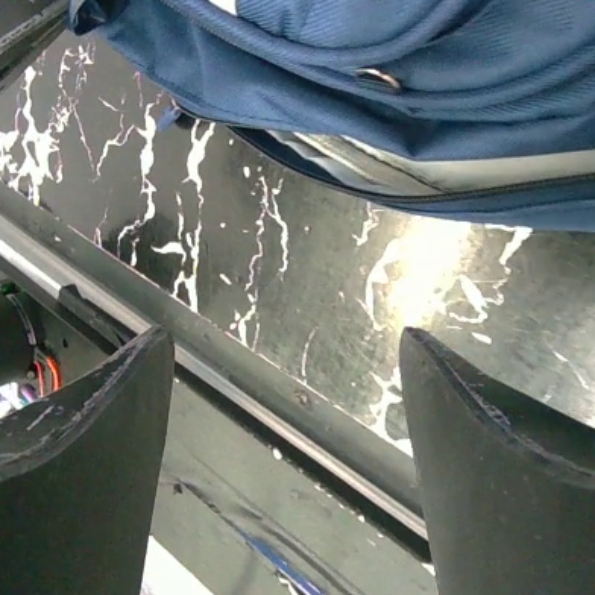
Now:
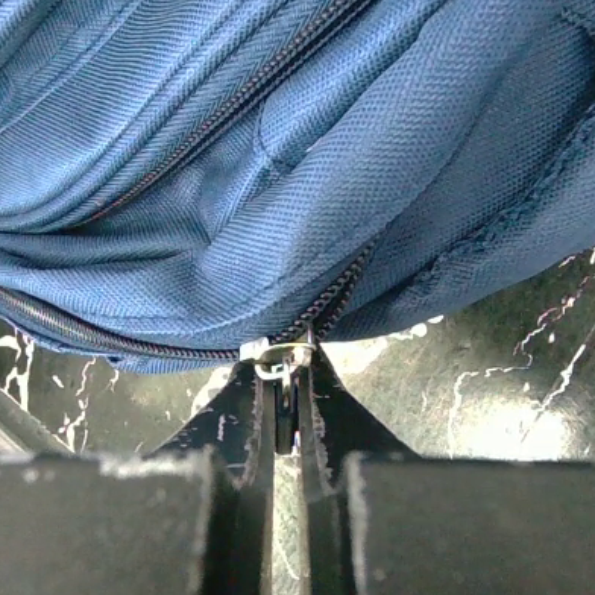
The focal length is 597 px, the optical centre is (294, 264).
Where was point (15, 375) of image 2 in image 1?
[183, 279]
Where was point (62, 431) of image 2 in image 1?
[234, 327]
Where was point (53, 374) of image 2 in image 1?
[220, 272]
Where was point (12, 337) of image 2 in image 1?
[177, 243]
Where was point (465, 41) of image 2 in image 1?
out of view
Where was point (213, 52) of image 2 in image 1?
out of view
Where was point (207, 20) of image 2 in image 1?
out of view
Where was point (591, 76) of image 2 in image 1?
out of view
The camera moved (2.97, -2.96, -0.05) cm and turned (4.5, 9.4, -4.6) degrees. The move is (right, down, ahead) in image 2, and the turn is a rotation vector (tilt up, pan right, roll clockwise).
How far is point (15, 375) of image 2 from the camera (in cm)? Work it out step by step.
In image 1: (183, 279)
Lens distortion: small
Without the rotation = (183, 279) rotated by (-4.5, -9.4, 4.6) degrees = (74, 314)
Disparity in y = 314 - 375 = -61 px
Pixels from centre = 314 - 264 = 50 px
Depth = (focal length * move down - pixels from centre * move ahead) / disparity = (597 * (-2.96) - 50 * (-0.05)) / (-61) = (-1767.12 - (-2.5)) / (-61) = -1764.62 / (-61) = 28.9 cm
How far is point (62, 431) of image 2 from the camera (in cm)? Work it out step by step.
In image 1: (234, 327)
Lens distortion: small
Without the rotation = (234, 327) rotated by (-4.5, -9.4, 4.6) degrees = (124, 368)
Disparity in y = 368 - 431 = -63 px
Pixels from centre = 368 - 264 = 104 px
Depth = (focal length * move down - pixels from centre * move ahead) / disparity = (597 * (-2.96) - 104 * (-0.05)) / (-63) = (-1767.12 - (-5.2)) / (-63) = -1761.92 / (-63) = 28.0 cm
